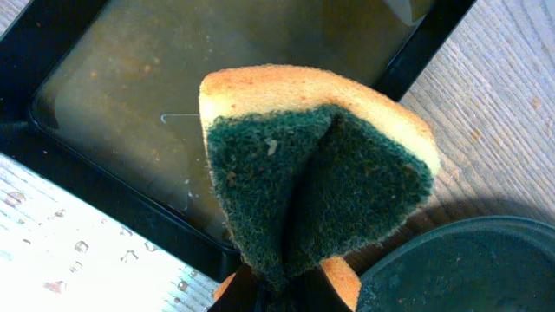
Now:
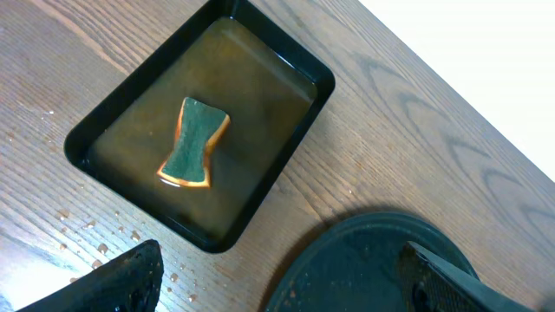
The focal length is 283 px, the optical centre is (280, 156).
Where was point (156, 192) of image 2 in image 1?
[152, 171]
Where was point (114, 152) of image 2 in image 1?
[79, 105]
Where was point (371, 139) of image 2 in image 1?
[506, 91]
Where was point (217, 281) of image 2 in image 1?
hidden
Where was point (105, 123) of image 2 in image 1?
[52, 55]
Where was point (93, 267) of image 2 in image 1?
[71, 270]
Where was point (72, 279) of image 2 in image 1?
[44, 285]
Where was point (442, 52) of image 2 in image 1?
out of view
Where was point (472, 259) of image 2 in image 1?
out of view
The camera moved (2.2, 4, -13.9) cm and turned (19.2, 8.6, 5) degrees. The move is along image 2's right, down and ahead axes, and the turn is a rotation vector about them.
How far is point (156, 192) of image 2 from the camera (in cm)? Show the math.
Match in image 1: (152, 171)
Lens distortion: small
With the camera's turn undone = (152, 171) rotated by (-19.2, -8.6, -5) degrees = (88, 294)
Shift in y = 294 - 192 = 102 px
Pixels from centre = 294 - 156 = 138 px
Depth = (focal length · move down - pixels from centre · move ahead) / shift = (283 · 4 - 138 · (-13.9)) / 102 = (1132 - (-1918.2)) / 102 = 3050.2 / 102 = 29.9 cm
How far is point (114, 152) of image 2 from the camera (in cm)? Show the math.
Match in image 1: (79, 105)
Lens distortion: small
With the camera's turn undone = (79, 105) rotated by (-19.2, -8.6, -5) degrees = (5, 223)
Shift in x = 5 - 114 = -109 px
Pixels from centre = 5 - 280 = -275 px
Depth = (focal length · move right - pixels from centre · move ahead) / shift = (283 · 2.2 - (-275) · (-13.9)) / (-109) = (622.6 - 3822.5) / (-109) = -3199.9 / (-109) = 29.4 cm
